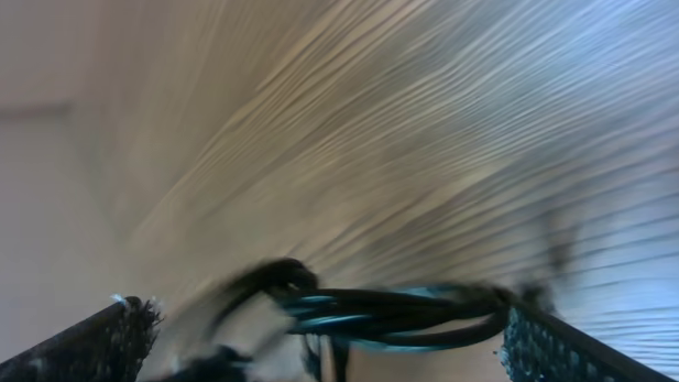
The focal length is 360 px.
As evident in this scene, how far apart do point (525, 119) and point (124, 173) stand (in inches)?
30.44

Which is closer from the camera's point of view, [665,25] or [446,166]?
[665,25]

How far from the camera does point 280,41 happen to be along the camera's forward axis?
321 millimetres

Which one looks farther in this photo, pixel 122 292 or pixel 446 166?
pixel 122 292

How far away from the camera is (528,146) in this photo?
0.210m

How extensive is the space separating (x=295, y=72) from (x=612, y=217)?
25.6cm

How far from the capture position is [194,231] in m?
0.581

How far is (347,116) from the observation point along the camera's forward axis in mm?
295

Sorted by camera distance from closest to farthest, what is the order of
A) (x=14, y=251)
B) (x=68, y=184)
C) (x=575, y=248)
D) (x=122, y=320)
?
(x=122, y=320) < (x=575, y=248) < (x=14, y=251) < (x=68, y=184)

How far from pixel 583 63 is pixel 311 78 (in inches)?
7.79

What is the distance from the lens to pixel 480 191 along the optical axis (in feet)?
0.782

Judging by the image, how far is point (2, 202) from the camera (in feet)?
2.656

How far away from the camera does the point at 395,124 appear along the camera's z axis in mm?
266

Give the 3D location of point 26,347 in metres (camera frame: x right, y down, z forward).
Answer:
(-0.680, 0.340, 0.763)

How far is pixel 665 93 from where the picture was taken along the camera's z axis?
16.5cm

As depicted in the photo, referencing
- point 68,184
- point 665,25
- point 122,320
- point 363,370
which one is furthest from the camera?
point 68,184

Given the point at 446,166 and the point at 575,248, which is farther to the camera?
the point at 446,166

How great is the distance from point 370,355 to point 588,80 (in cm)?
30.5

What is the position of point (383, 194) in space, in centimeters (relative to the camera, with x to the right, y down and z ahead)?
(3.6, 0.3, 29.4)

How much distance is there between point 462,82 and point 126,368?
22.0 centimetres

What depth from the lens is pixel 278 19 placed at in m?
0.313

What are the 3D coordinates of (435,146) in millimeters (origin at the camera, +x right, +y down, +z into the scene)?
(67, -31, 250)

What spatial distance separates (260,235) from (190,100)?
0.650 feet
